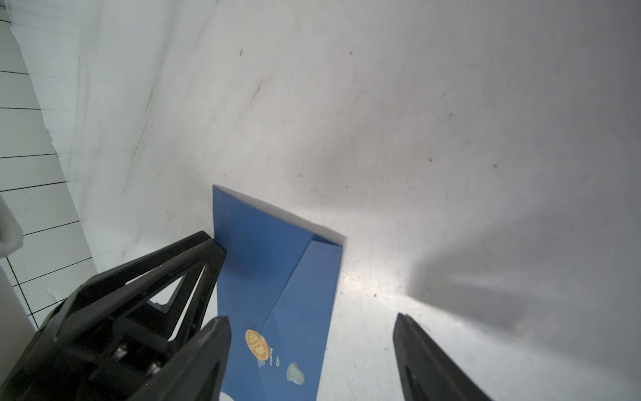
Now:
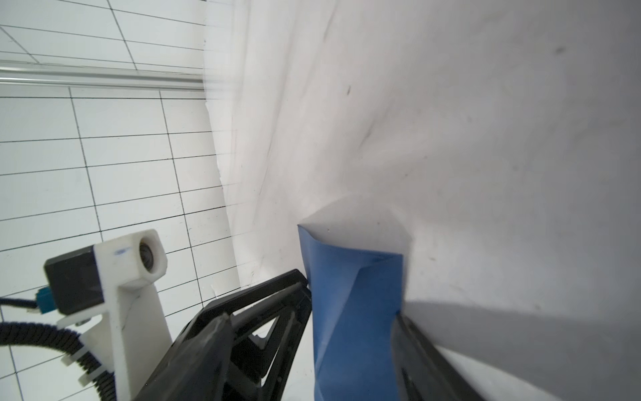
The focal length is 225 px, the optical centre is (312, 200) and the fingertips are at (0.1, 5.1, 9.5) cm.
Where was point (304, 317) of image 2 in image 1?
[217, 267]
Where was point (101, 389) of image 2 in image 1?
out of view
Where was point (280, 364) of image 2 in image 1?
[193, 313]
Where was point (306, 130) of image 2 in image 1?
[200, 87]
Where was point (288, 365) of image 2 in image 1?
[203, 312]
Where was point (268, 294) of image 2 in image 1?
[170, 257]
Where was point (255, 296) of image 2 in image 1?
[154, 262]
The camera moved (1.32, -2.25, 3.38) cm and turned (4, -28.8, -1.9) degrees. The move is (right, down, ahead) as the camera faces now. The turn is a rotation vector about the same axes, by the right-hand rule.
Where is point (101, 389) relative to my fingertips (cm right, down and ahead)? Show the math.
Match in image 1: out of view, so can't triangulate
Estimated depth ≈ 12.8 cm
Right of the camera ≈ -12.0 cm
Down from the camera ≈ 10.1 cm
From the fingertips = (right, down, depth) − fingertips = (-12.0, 10.1, 12.8) − (0.1, 5.1, 9.5) = (-12.1, 5.0, 3.3) cm
Would closing now pinch that exact spot? no
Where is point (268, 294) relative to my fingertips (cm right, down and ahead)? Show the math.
Match in image 1: (170, 257)
Lens distortion: small, but non-square pixels can throw off triangulation
Estimated depth ≈ 17.3 cm
Right of the camera ≈ -3.4 cm
Down from the camera ≈ 6.7 cm
From the fingertips = (right, down, depth) − fingertips = (-3.4, 6.7, 17.3) − (0.1, 5.1, 9.5) = (-3.5, 1.6, 7.8) cm
Would closing now pinch that exact spot? no
